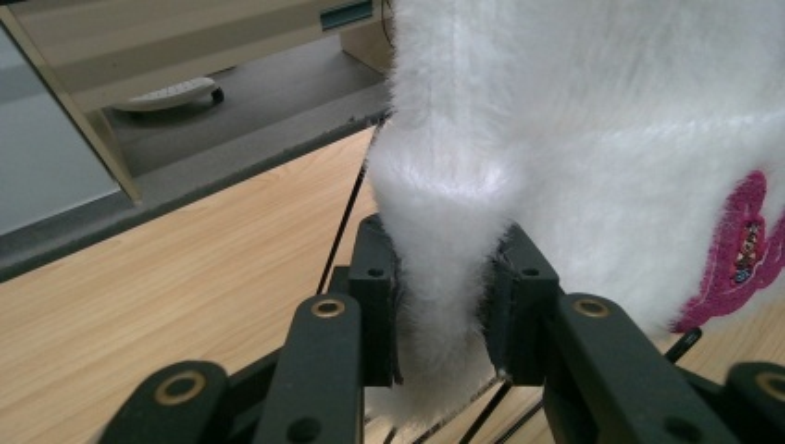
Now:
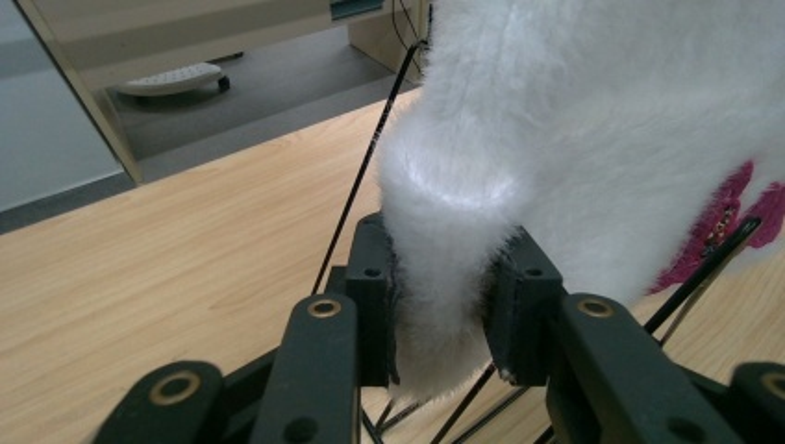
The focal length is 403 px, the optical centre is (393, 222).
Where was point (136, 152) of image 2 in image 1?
[132, 169]
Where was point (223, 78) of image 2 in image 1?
[216, 90]
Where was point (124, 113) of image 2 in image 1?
[120, 130]
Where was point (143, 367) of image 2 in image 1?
hidden
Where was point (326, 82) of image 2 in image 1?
[320, 90]
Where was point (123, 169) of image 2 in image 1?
[119, 187]
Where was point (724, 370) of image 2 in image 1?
hidden
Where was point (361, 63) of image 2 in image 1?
[355, 70]
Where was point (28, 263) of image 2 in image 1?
[23, 315]
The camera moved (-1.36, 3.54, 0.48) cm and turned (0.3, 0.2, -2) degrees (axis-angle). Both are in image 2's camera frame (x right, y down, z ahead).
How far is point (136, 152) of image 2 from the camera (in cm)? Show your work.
Same point in image 1: (132, 169)
Lens distortion: small
With the camera's turn undone = (132, 169) rotated by (-0.3, -0.2, 2) degrees = (132, 162)
Shift in y = 162 − 152 = 10 px
Pixels from centre = 162 − 222 = -60 px
Depth = (focal length × move down − pixels from centre × move ahead) ÷ shift = (403 × 3.54 − (-60) × 0.48) ÷ 10 = (1426.62 − (-28.8)) ÷ 10 = 1455.42 ÷ 10 = 145.5 cm
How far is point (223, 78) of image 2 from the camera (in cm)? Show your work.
Same point in image 1: (216, 90)
Lens distortion: small
With the camera's turn undone = (216, 90) rotated by (-0.3, -0.2, 2) degrees = (219, 86)
Shift in y = 86 − 78 = 8 px, too small to triangulate
Depth ≈ 172.0 cm
